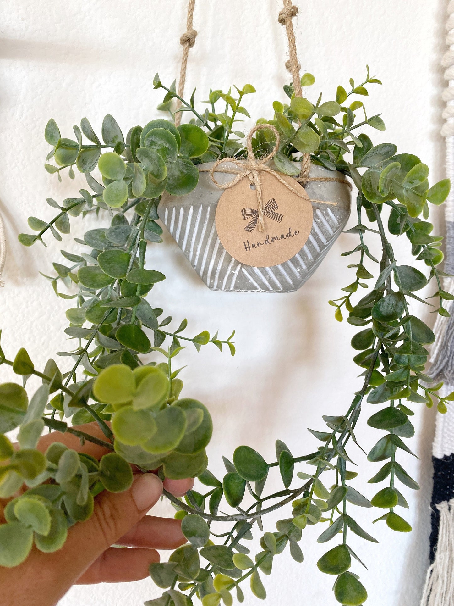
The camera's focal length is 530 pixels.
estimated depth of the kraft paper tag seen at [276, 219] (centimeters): 31.9
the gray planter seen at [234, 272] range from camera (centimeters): 34.4
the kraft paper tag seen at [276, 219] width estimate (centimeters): 5.8
